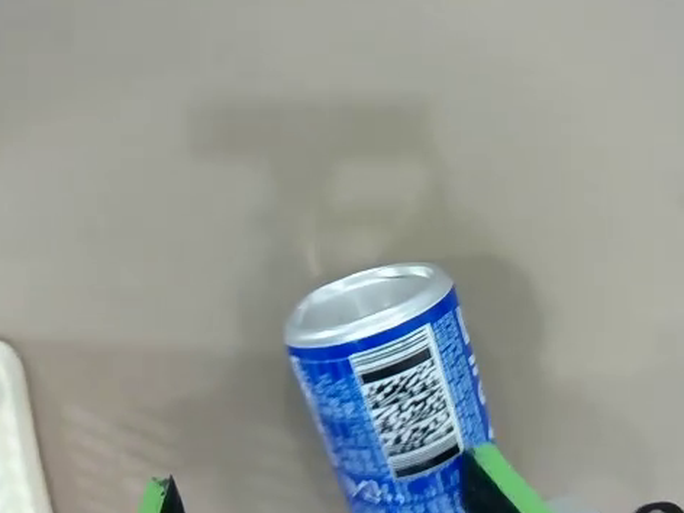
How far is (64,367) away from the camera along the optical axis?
0.161 metres

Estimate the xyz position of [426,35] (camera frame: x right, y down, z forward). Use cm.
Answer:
(2.8, -7.0, 15.6)

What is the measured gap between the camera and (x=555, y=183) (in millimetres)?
168

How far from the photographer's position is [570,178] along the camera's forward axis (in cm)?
16.8

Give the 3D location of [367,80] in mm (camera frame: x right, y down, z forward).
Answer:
(8, -54, 157)

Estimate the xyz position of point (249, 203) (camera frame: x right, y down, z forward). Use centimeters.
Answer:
(-2.8, -1.6, 15.9)

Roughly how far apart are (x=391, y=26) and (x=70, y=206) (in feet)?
0.384

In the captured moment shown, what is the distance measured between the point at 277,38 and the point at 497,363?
0.426 feet

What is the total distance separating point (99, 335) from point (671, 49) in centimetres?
23.5

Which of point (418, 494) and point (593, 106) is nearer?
point (418, 494)

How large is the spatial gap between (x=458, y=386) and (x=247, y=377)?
7.2 centimetres

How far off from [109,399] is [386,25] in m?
0.155

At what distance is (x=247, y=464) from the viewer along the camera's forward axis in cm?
17.4

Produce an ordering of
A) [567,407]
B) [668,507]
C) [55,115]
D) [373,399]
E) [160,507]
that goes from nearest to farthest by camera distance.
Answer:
[668,507]
[160,507]
[373,399]
[55,115]
[567,407]

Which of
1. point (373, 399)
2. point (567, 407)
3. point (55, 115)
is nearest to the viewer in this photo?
point (373, 399)

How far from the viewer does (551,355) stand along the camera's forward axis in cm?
17.9

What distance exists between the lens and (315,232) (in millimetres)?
163

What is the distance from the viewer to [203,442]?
0.560ft

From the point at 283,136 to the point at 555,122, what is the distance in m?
0.091

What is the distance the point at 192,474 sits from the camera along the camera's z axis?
172 mm

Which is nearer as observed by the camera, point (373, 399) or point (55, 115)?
point (373, 399)

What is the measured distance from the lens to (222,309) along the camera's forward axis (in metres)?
0.164

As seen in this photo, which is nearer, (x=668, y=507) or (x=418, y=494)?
(x=668, y=507)
